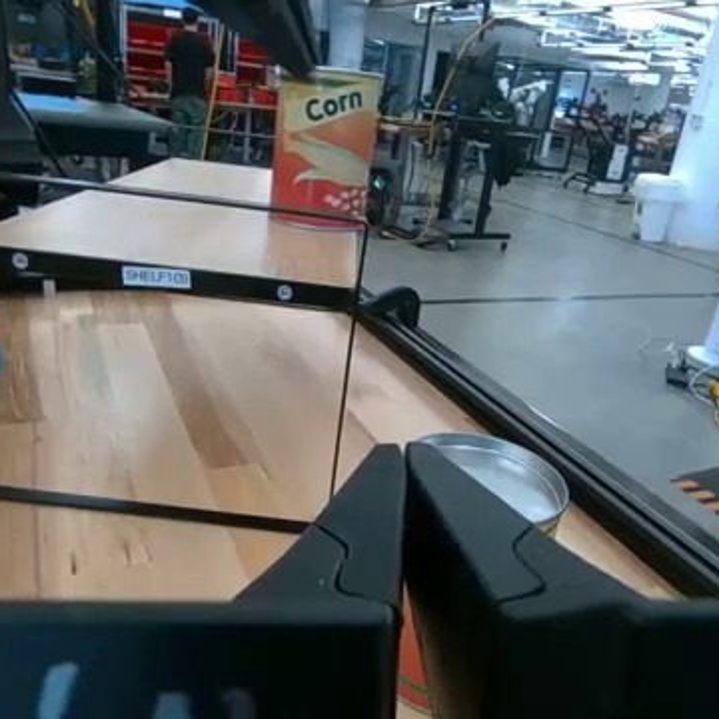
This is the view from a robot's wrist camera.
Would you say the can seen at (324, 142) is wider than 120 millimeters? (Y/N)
N.
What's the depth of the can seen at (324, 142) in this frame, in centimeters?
41.5
